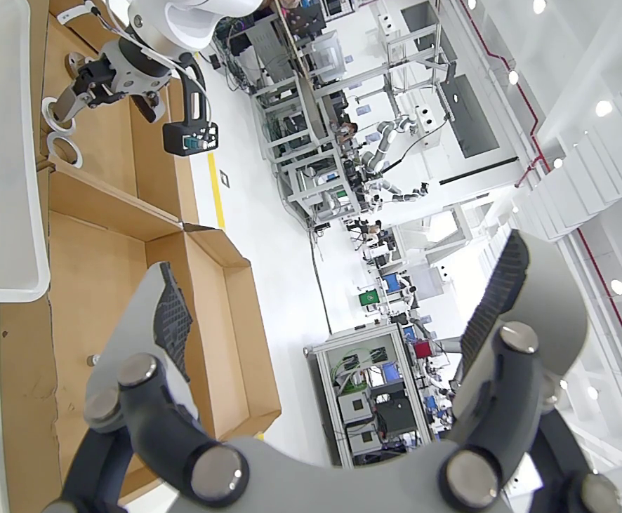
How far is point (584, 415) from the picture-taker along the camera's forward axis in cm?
558.2

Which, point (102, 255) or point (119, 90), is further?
point (102, 255)

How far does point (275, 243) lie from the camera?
10.600 feet

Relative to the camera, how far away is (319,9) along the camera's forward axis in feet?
11.601

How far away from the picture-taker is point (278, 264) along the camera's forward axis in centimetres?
313.6

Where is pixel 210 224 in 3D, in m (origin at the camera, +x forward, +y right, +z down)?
(2.233, -0.649, -0.203)

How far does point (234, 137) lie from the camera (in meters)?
3.086

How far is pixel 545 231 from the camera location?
13.581ft

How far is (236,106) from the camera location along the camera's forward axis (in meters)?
3.360

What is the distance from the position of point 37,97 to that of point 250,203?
2.630 meters

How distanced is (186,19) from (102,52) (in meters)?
0.107

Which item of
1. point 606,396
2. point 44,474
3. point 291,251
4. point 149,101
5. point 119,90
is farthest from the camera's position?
point 606,396

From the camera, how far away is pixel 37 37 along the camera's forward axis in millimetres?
379

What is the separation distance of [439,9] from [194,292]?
23.796 ft

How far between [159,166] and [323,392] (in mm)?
3058

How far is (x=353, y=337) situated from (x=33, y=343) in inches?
113.21

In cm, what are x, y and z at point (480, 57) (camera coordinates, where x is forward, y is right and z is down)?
(511.3, 277.3, -333.3)

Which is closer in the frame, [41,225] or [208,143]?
[41,225]

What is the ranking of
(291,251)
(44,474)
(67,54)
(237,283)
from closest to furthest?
(44,474)
(67,54)
(237,283)
(291,251)

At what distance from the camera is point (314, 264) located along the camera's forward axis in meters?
4.360

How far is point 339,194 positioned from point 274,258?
167.8 cm

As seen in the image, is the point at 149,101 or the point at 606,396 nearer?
the point at 149,101

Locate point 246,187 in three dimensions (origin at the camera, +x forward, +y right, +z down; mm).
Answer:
(2985, -574, -602)
